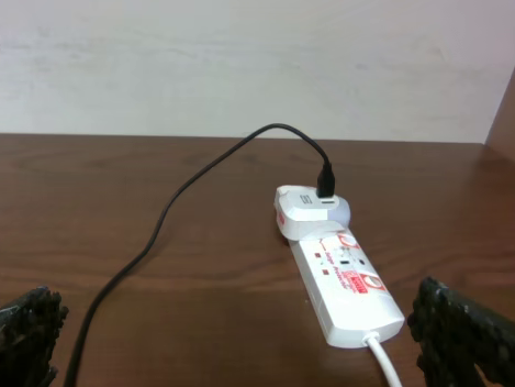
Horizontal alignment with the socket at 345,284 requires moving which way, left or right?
right

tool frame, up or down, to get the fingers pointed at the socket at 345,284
down

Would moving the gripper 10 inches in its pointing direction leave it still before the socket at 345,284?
no

